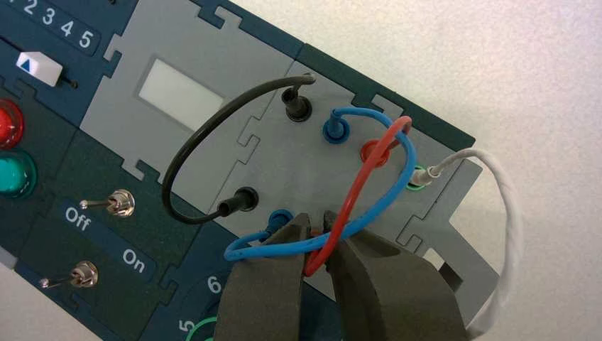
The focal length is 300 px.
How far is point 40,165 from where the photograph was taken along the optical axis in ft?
0.625

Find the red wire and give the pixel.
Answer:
(352, 194)

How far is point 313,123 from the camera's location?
159 mm

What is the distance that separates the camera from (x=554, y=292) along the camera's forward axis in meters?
0.222

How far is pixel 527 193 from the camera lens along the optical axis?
0.727 ft

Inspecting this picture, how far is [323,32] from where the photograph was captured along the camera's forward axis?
0.242 meters

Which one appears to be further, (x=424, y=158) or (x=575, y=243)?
(x=575, y=243)

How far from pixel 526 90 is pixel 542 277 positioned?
139 mm

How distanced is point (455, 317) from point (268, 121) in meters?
0.123

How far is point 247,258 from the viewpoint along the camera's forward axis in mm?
87

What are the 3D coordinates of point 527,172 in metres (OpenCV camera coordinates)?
(0.168, 0.002, 0.221)

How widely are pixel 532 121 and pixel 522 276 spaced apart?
0.380 feet

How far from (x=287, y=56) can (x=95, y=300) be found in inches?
7.46

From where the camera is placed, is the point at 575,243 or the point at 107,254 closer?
the point at 107,254

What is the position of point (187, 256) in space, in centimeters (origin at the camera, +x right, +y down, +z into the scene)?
(-6.5, 5.1, 17.5)

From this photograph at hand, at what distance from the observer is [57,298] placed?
0.638 feet

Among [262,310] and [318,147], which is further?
[318,147]

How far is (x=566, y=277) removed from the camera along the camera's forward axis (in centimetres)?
22.0
